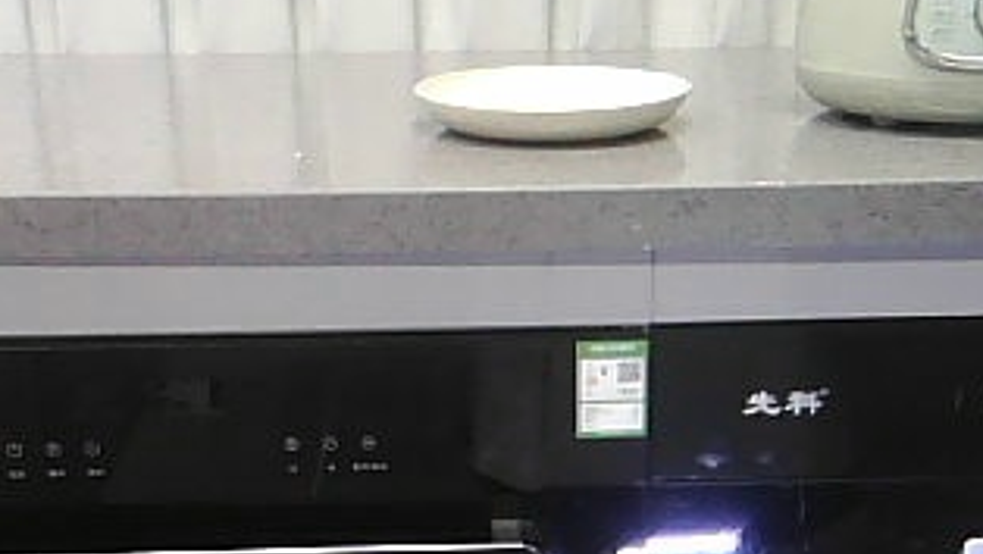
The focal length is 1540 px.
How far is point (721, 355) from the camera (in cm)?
97.0
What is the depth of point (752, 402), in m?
0.983
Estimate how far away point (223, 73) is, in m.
1.361
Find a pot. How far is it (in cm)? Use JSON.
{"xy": [934, 23], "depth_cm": 99.8}
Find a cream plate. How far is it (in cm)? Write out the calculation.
Position in the image: (637, 101)
Edge pixels: (431, 109), (684, 96)
Span in pixels = sqrt((684 - 431)^2 + (109 - 96)^2) = 253 px
True span: about 17.1 cm
Depth = focal length * true span / span in pixels = 1540 * 17.1 / 253 = 104.1 cm
